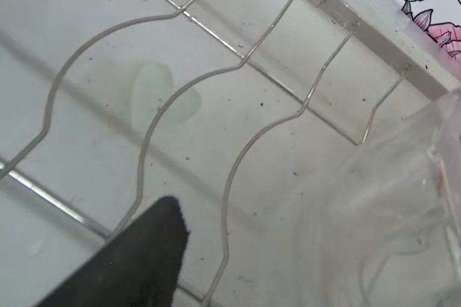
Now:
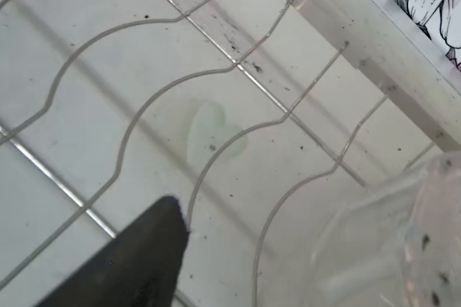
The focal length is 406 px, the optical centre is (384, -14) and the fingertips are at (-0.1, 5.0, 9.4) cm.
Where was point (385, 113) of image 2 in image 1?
[350, 52]
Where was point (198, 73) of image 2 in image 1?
[132, 21]
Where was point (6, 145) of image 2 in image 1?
out of view
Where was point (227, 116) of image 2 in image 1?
[173, 74]
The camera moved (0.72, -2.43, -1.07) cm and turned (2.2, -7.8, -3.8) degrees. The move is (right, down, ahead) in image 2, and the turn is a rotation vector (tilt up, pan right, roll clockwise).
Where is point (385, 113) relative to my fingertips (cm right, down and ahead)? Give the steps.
Match in image 1: (350, 52)
Lens distortion: small, but non-square pixels can throw off triangulation
Depth ≈ 29.7 cm
Right of the camera ≈ 0.1 cm
Down from the camera ≈ 8.7 cm
From the fingertips = (right, down, depth) - fingertips = (0.1, 8.7, 29.7) - (-0.1, 5.0, 9.4) = (0.2, 3.7, 20.3) cm
Between the fingers? no
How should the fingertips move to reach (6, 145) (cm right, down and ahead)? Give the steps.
Match in image 1: out of view, so can't triangulate
Depth ≈ 17.5 cm
Right of the camera ≈ -16.3 cm
Down from the camera ≈ 6.4 cm
From the fingertips = (right, down, depth) - fingertips = (-16.3, 6.4, 17.5) - (-0.1, 5.0, 9.4) = (-16.2, 1.4, 8.1) cm
Between the fingers? no
